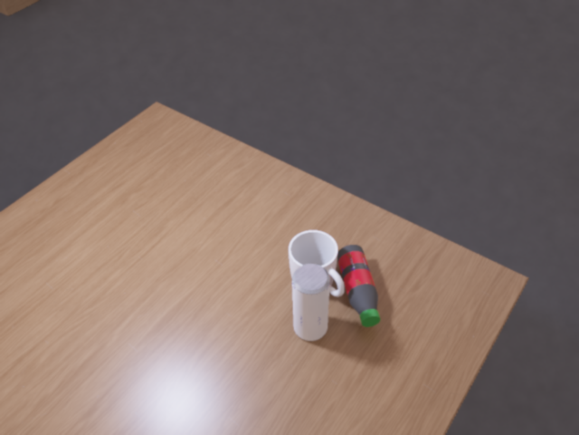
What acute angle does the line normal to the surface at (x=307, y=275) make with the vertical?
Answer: 0°
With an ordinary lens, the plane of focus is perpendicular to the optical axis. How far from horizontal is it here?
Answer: 42°
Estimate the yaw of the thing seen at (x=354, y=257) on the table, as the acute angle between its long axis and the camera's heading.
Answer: 8°
